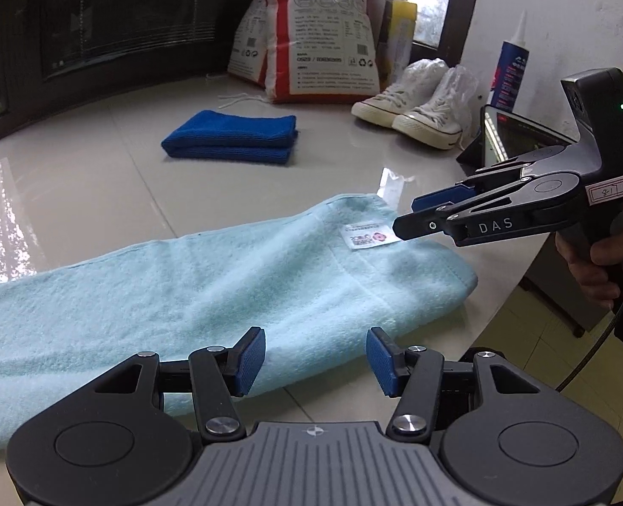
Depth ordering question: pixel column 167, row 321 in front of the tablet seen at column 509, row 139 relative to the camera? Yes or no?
yes
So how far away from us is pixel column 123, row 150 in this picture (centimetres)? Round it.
approximately 38 centimetres
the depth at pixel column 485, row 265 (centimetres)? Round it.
approximately 27 centimetres
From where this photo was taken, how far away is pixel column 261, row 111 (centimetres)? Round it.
approximately 52 centimetres
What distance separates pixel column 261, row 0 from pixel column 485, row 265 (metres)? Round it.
approximately 0.75 metres
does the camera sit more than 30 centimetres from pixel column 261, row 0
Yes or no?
yes
